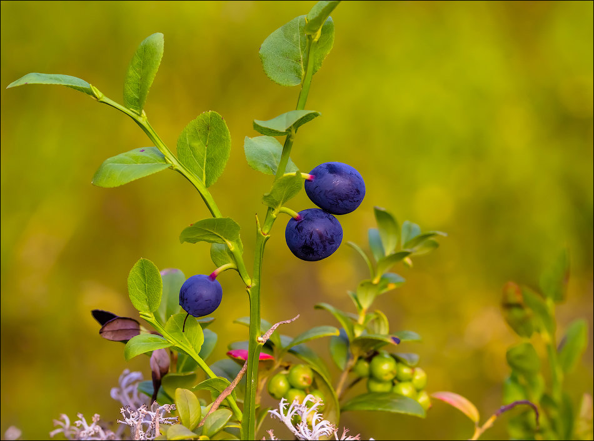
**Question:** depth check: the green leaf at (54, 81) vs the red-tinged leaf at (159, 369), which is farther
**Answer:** The red-tinged leaf.

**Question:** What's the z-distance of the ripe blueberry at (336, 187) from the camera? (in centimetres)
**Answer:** 11.2 cm.

